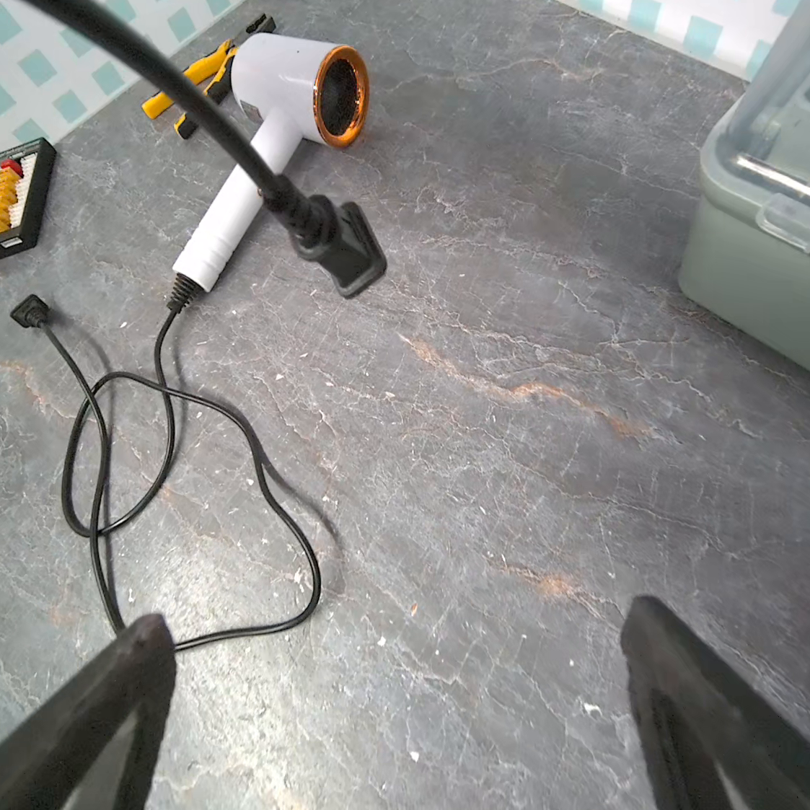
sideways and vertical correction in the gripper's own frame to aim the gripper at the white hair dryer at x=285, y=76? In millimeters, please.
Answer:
left by 92 millimeters / up by 116 millimeters
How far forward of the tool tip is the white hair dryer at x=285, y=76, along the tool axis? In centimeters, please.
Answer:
about 41.1 centimeters
